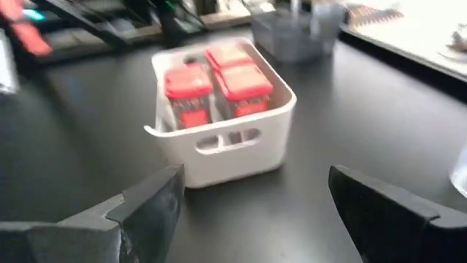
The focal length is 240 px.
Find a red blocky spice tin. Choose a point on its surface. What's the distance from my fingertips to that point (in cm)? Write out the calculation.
Where the fingertips would meet: pixel (259, 173), depth ≈ 10.9 cm
Red blocky spice tin: pixel (188, 86), depth ≈ 27.0 cm
Ahead = object depth - fingertip depth = 27.0 - 10.9 = 16.1 cm
Right of the fingertips ≈ -6.5 cm
Down from the fingertips ≈ -7.1 cm
Total distance = sqrt(ahead^2 + right^2 + down^2) = sqrt(16.1^2 + (-6.5)^2 + (-7.1)^2) = 18.8 cm
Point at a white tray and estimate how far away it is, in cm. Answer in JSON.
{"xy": [221, 163], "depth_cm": 23.6}
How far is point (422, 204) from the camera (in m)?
0.066
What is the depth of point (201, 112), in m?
0.282
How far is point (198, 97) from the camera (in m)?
0.273
